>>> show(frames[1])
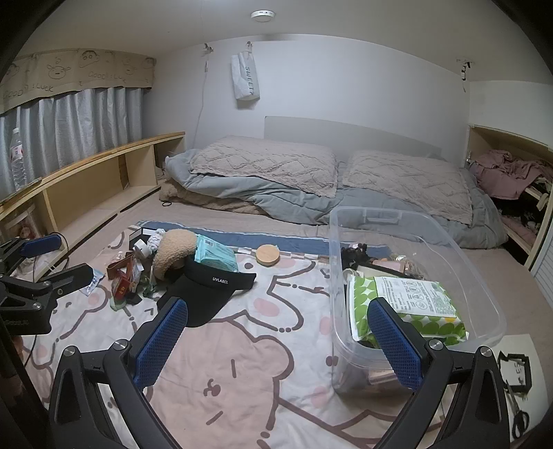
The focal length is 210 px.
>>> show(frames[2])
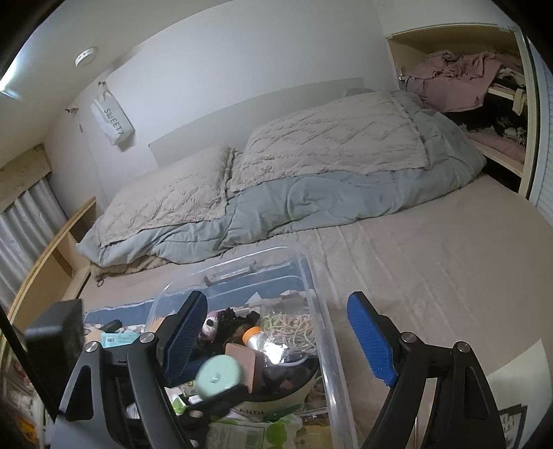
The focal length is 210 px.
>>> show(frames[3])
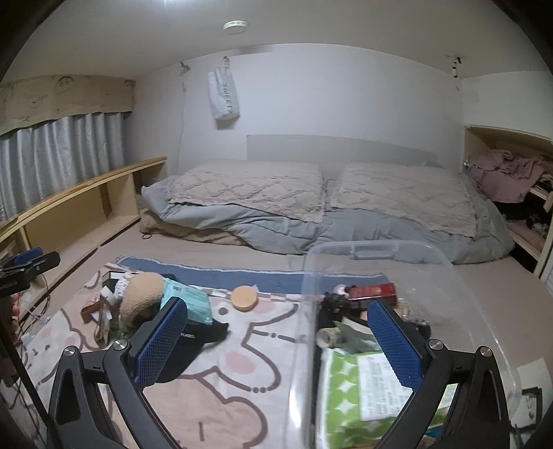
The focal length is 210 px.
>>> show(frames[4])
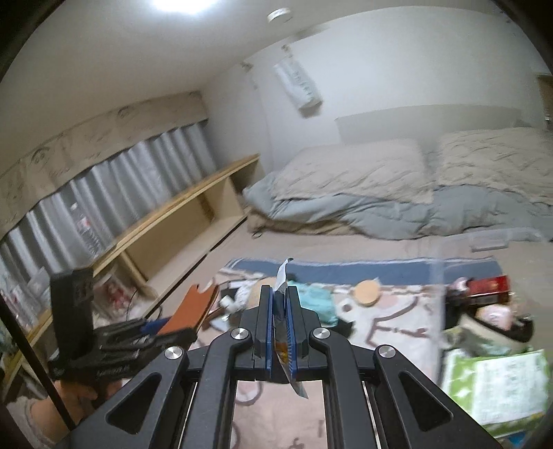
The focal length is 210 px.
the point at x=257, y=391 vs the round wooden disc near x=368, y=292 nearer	The point at x=257, y=391
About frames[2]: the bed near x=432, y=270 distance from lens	15.4 in
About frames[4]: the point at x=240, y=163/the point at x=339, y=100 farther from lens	The point at x=240, y=163
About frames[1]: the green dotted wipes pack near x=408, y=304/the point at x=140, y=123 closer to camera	The green dotted wipes pack near x=408, y=304
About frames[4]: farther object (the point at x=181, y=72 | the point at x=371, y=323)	The point at x=181, y=72
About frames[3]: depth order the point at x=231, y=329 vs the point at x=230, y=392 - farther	The point at x=231, y=329
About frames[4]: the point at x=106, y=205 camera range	32.2 in
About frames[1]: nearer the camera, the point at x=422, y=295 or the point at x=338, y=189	The point at x=422, y=295
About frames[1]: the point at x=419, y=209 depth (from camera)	31.1 in
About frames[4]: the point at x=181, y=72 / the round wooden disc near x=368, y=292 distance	51.5 in
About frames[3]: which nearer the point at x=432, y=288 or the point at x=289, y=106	The point at x=432, y=288
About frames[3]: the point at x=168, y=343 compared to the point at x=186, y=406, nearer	The point at x=168, y=343
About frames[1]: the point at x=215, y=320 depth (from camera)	16.5 in
